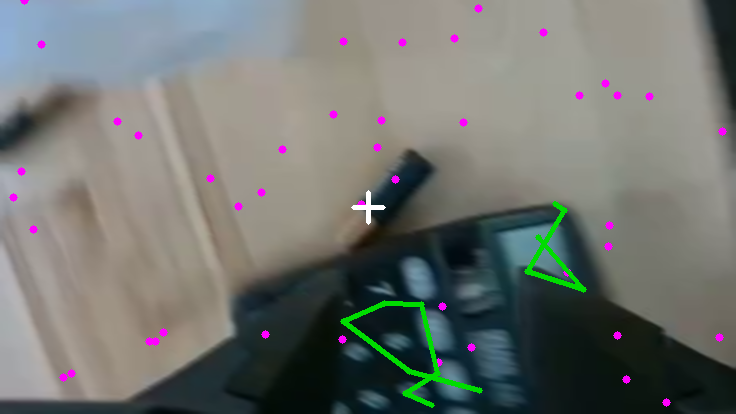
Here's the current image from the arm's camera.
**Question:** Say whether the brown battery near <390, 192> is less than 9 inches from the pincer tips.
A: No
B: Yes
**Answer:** B

